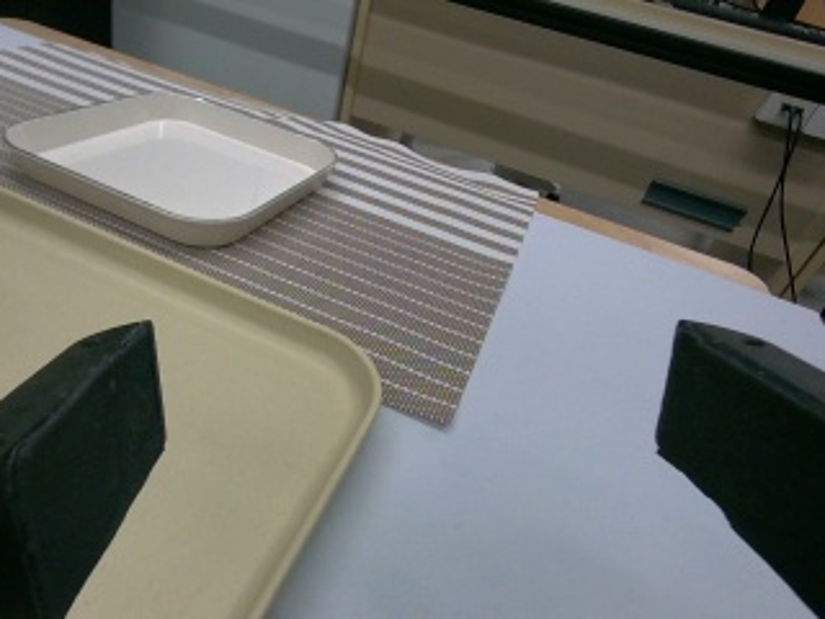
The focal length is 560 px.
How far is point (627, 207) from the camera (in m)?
1.359
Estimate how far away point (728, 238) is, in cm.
129.5
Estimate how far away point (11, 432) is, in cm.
6.3
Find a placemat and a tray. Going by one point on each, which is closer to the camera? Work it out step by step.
Placemat: at (385, 259), depth ≈ 30.6 cm
Tray: at (168, 161), depth ≈ 34.5 cm
Depths: 30.6 < 34.5
Closer: placemat
